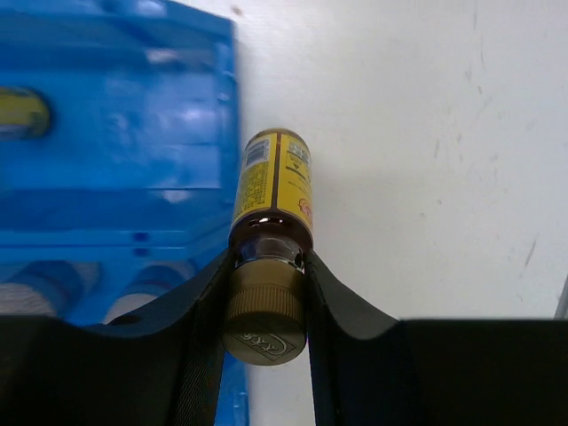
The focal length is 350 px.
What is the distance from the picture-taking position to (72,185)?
12.90 inches

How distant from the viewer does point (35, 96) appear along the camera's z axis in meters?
0.287

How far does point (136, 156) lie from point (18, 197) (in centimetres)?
10.7

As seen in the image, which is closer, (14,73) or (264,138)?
(264,138)

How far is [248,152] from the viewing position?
0.201 metres

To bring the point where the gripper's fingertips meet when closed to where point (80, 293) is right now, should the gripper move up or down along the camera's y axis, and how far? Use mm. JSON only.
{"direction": "down", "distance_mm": 52}

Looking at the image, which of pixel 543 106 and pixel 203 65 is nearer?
pixel 203 65

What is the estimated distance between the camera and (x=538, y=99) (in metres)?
0.338

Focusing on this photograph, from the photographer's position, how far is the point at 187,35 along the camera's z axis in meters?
0.242

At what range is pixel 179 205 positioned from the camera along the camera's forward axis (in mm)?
296

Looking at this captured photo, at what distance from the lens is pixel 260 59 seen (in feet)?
1.016

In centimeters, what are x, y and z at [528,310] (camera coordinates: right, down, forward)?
(29.5, 11.1, 41.4)

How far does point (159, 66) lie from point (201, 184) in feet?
0.361

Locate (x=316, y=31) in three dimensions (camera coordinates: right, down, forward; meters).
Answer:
(0.028, -0.166, 0.306)

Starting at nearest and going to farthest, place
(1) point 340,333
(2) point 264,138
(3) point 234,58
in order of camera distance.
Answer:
1. (1) point 340,333
2. (2) point 264,138
3. (3) point 234,58

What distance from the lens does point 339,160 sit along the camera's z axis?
343mm

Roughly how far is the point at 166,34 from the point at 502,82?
0.306 m

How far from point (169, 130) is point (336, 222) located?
0.614ft

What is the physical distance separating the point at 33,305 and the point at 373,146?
31.8 centimetres

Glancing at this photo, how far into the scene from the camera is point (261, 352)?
4.78 inches

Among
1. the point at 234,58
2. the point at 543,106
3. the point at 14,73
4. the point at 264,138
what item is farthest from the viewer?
the point at 543,106

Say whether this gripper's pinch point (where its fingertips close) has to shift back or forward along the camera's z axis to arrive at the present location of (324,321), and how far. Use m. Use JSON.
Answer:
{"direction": "back", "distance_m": 0.069}

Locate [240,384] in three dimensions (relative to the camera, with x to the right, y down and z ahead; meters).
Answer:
(-0.044, 0.169, 0.350)

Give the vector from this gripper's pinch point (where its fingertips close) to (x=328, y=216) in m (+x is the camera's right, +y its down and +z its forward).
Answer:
(0.052, -0.018, 0.211)

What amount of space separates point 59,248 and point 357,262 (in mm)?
275

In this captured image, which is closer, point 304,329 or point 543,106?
point 304,329

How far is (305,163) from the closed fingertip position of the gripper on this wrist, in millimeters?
70
